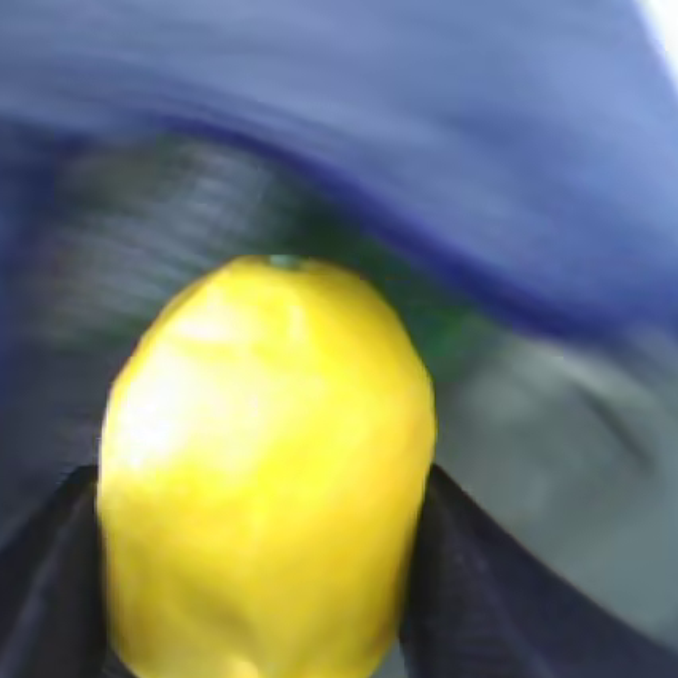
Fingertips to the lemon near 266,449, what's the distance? 0.032 m.
